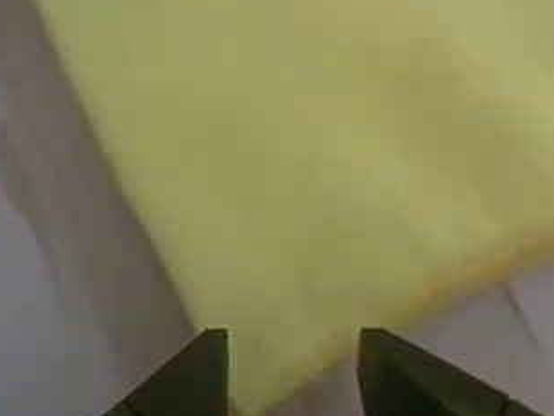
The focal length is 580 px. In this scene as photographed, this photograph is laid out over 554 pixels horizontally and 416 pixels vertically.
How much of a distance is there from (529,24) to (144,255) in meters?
0.107

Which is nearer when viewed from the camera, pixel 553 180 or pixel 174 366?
pixel 174 366

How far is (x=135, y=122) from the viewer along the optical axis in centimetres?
13.3

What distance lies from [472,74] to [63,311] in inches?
4.29

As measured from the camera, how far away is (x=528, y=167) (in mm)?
140

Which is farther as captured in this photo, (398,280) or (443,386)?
(398,280)

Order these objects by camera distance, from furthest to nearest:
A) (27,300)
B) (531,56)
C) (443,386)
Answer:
(531,56) > (27,300) > (443,386)

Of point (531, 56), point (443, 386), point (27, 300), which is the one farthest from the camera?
point (531, 56)

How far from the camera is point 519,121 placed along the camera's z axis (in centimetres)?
14.2

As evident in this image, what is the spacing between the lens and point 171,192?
0.131m

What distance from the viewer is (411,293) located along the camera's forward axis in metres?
0.132

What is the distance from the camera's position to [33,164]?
5.08 inches

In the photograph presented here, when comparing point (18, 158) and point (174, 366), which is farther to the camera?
point (18, 158)

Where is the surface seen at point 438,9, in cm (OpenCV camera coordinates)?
(3.8, -4.7, 14.5)

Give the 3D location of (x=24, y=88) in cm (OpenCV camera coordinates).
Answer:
(-5.8, -2.7, 13.2)

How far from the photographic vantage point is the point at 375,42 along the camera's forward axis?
142mm

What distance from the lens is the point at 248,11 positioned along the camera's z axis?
14.0 centimetres

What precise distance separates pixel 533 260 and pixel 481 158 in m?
0.026

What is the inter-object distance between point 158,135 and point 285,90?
31mm

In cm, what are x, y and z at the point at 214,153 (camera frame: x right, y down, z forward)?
(-1.5, -1.2, 13.4)

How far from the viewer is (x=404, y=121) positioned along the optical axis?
139mm

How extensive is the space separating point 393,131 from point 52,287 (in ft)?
0.279

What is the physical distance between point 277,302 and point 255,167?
31mm
